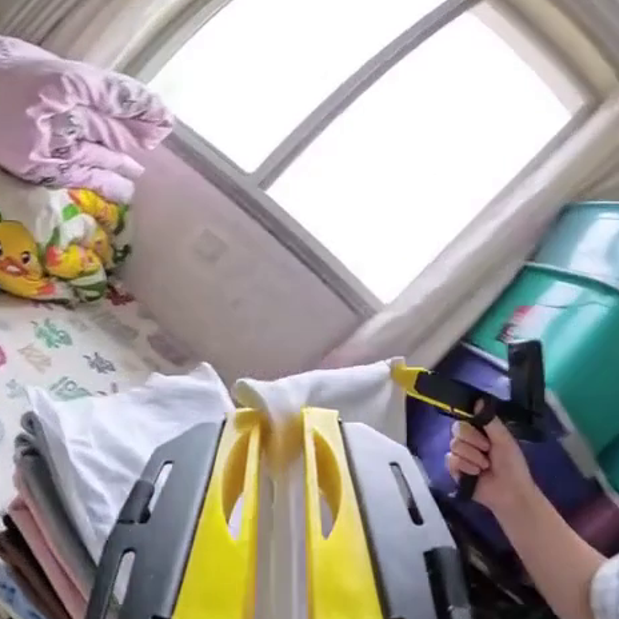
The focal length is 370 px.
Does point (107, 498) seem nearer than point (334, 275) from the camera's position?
Yes

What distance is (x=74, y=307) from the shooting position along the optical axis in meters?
0.884

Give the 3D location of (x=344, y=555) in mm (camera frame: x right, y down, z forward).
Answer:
(8, 49, 65)

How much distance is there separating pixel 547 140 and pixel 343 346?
43.80 inches

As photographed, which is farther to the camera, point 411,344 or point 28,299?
point 411,344

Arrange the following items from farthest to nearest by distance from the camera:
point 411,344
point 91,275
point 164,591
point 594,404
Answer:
point 411,344, point 91,275, point 594,404, point 164,591

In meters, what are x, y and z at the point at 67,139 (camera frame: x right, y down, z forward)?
(-0.458, -0.363, 0.620)

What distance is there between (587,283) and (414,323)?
0.470m

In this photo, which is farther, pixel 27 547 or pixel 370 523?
pixel 27 547

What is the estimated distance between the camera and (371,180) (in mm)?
1315

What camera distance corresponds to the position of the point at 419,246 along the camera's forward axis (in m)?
1.322

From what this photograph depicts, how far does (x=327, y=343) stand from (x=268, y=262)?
0.308 meters

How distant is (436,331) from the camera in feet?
3.392

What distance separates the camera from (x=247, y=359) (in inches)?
46.55

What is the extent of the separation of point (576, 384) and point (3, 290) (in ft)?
4.180

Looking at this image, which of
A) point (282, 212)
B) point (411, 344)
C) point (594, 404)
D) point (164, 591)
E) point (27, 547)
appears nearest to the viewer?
point (164, 591)

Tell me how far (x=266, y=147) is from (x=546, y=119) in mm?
1073

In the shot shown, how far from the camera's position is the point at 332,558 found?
0.209 ft

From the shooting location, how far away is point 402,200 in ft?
4.314

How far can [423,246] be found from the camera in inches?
52.06

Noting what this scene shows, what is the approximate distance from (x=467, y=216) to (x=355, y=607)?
1433mm

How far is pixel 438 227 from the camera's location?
4.315ft

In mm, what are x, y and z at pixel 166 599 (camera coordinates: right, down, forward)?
(-27, 52, 51)
